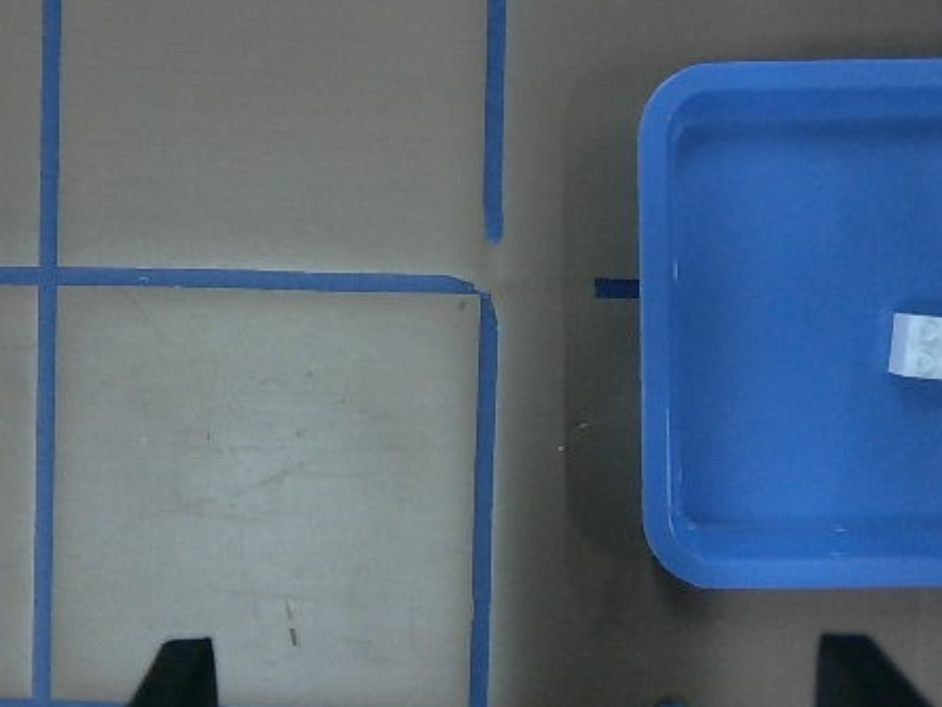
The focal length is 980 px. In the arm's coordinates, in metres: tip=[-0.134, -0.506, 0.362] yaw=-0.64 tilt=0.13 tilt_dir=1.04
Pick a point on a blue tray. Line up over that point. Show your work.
Blue tray: at (828, 195)
Where the gripper would land: (485, 408)
Error right in the picture ≈ 0.186 m
Error up in the picture ≈ 0.112 m
Picture right, in the arm's axes = (cos(yaw), sin(yaw)) = (cos(-0.64), sin(-0.64)) = (0.802, -0.597)
Picture up, in the arm's axes = (-sin(yaw), cos(yaw)) = (0.597, 0.802)
Move = error right · picture right + error up · picture up = 0.186 · (0.802, -0.597) + 0.112 · (0.597, 0.802) = (0.216, -0.021) m
New position = tip + move = (-0.134, -0.506) + (0.216, -0.021) = (0.082, -0.527) m
Length of the move = √(0.216² + (-0.021)²) = 0.217 m
Lined up already (within 0.02 m)? 0.217 ≥ 0.02, so no
